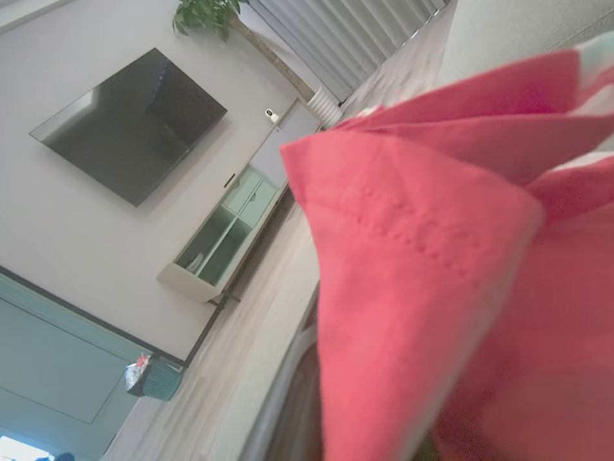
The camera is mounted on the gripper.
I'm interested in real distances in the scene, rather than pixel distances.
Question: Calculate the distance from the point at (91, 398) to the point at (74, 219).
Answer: 4.0 feet

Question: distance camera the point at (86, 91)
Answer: 8.1 feet

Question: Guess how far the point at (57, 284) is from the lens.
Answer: 6.5 feet

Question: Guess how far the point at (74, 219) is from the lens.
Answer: 7.0 feet

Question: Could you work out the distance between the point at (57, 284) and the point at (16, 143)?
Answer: 3.1 feet

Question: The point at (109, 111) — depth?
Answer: 7.9 feet

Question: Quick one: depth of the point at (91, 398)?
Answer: 7.2 feet

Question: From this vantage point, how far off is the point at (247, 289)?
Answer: 7.2 feet

